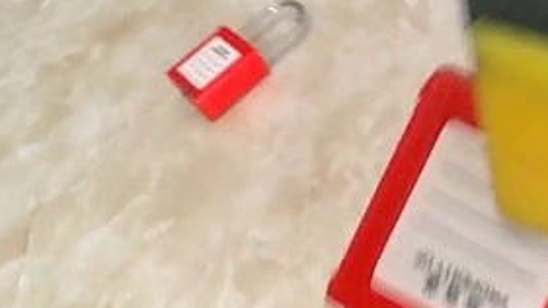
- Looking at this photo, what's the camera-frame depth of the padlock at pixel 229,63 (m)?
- ~0.428 m
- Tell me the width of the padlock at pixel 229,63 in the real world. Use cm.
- ~3.8 cm
